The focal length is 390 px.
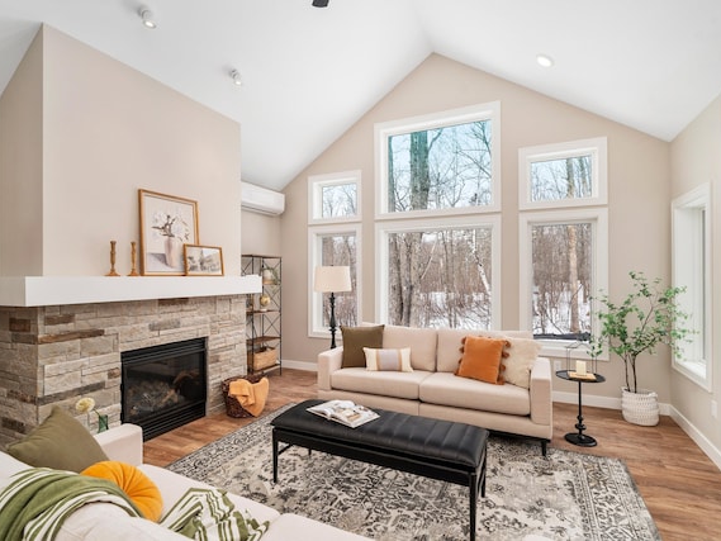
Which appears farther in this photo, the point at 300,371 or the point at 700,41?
the point at 300,371

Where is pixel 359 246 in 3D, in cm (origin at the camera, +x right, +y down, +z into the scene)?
(-2, -33, 526)

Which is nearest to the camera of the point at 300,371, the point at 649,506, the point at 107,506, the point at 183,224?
the point at 107,506

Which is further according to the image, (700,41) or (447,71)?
(447,71)

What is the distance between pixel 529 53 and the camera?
3653 mm

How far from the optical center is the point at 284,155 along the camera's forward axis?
17.0 feet

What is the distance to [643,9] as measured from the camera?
2505 mm

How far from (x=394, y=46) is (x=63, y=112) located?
3.26 meters

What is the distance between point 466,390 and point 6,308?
11.7 ft

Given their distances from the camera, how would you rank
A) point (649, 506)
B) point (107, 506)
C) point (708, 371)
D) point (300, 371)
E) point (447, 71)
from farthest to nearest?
point (300, 371) > point (447, 71) > point (708, 371) > point (649, 506) > point (107, 506)

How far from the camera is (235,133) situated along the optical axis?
439cm

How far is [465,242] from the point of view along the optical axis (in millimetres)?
4814

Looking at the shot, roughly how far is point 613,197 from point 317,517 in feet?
13.2

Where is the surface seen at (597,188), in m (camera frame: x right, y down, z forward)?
(2.51, -0.87, 4.08)

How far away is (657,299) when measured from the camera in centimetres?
383

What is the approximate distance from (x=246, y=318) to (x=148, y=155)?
2.30 meters

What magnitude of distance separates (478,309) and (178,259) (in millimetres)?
3408

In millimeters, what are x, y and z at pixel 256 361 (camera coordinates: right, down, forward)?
(-1349, 1186, 5039)

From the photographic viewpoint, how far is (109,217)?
316 cm

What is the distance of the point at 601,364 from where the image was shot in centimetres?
405

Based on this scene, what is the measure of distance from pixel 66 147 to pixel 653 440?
5217mm

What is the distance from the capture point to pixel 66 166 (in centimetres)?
288

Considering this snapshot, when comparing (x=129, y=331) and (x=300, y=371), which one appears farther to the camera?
(x=300, y=371)
